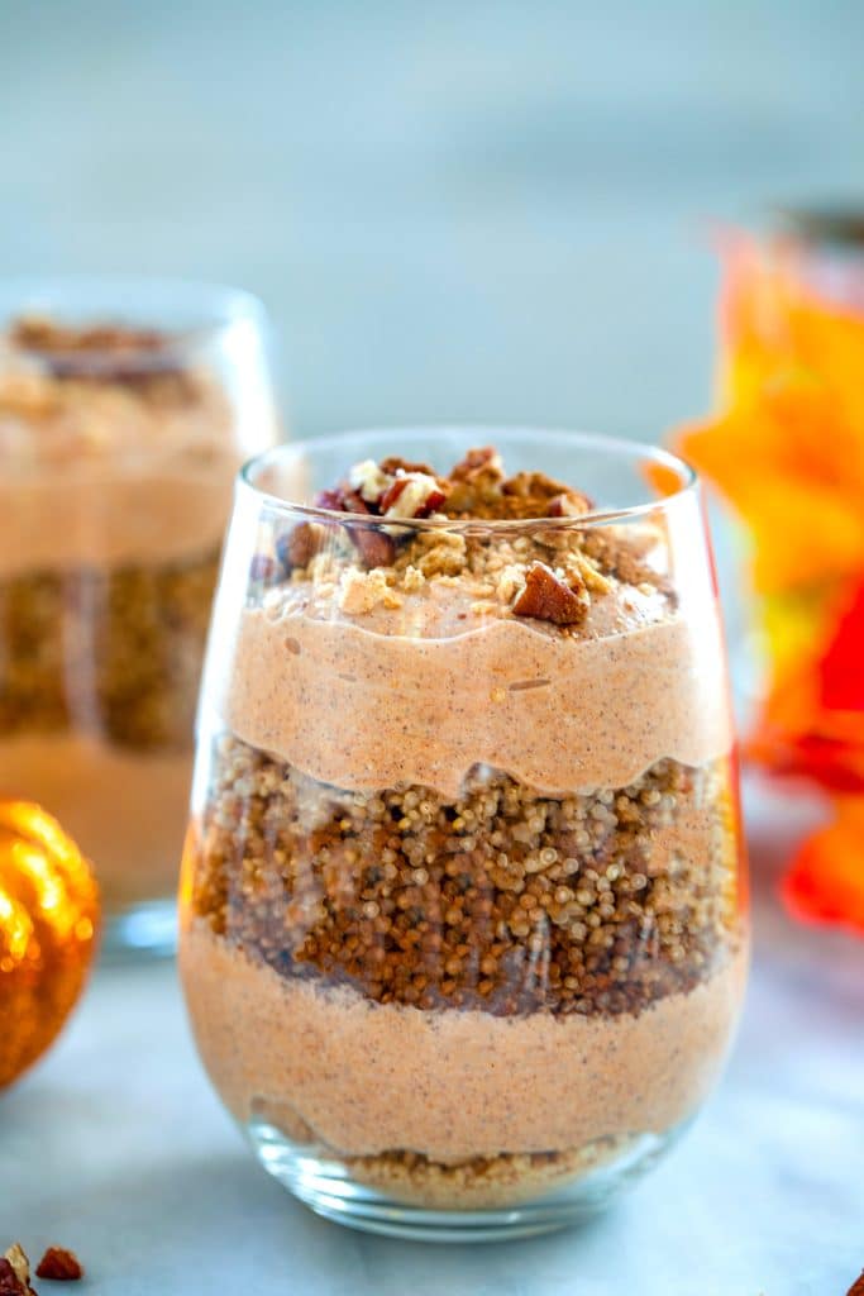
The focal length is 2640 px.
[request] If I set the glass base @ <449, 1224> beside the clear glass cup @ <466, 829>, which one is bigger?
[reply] The clear glass cup.
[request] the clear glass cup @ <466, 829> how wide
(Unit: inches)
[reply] 3.3 inches.
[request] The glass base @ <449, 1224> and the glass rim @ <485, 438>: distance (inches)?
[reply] 5.1 inches.
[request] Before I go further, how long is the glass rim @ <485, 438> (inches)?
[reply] 3.0 inches.
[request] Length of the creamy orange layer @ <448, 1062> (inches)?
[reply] 3.1 inches.
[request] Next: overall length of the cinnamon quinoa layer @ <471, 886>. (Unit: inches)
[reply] 3.3 inches.
